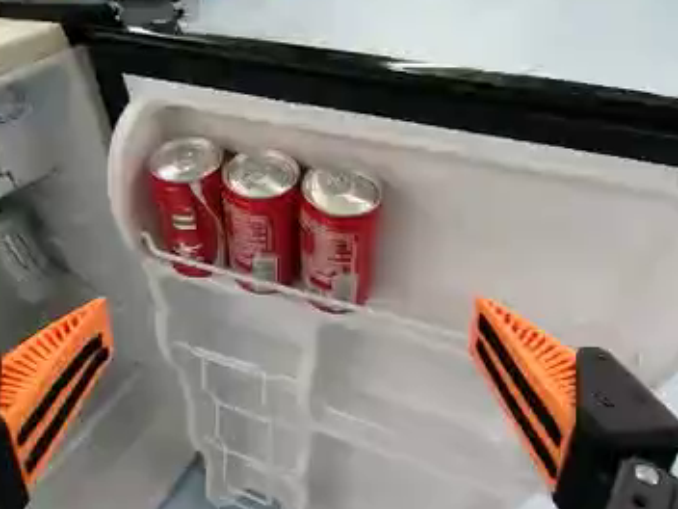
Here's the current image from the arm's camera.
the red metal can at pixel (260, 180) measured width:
5 cm
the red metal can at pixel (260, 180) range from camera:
31 cm
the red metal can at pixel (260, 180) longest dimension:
10 cm
